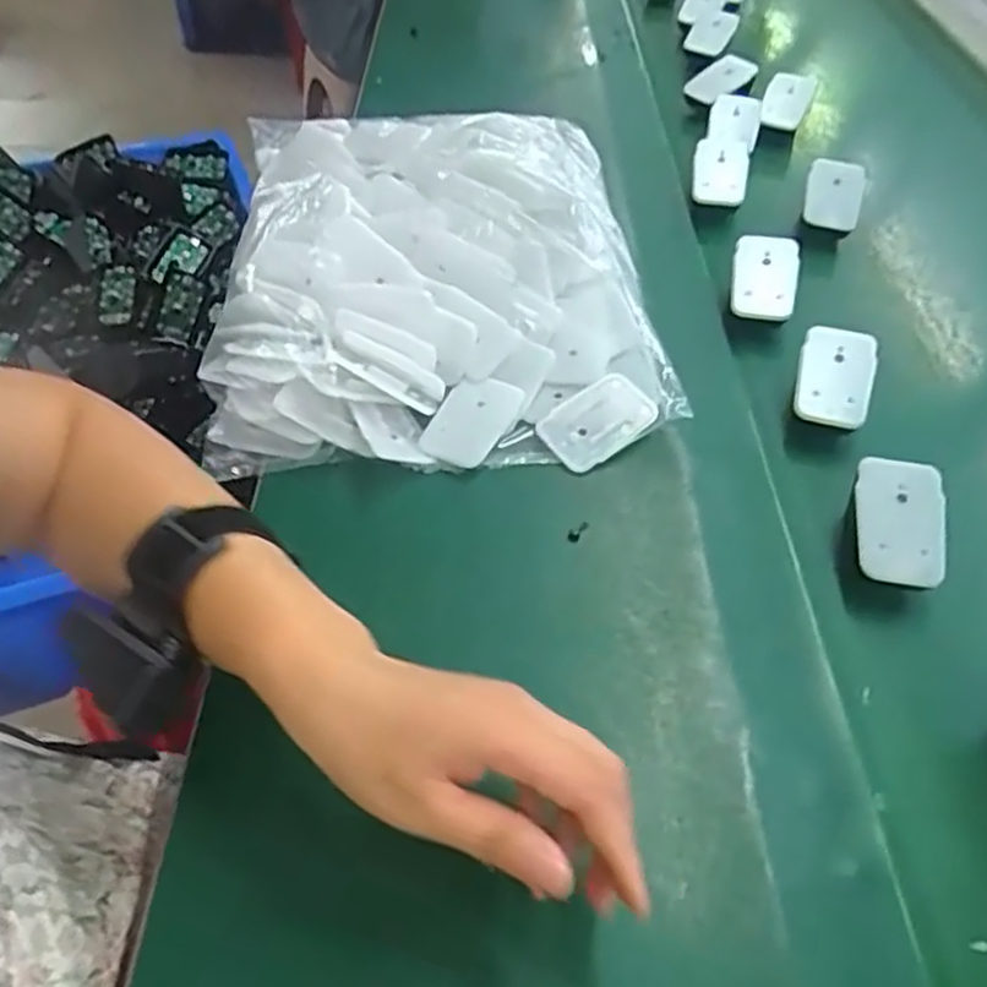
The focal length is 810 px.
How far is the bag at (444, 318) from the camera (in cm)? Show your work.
Opposite edges: (199, 373), (677, 377)
Physical size ~ 32.9 cm
Size in pixels = sqrt((677 - 199)**2 + (377 - 373)**2) = 478 px
Depth = focal length * physical size / size in pixels = 810 * 32.9 / 478 = 55.8 cm
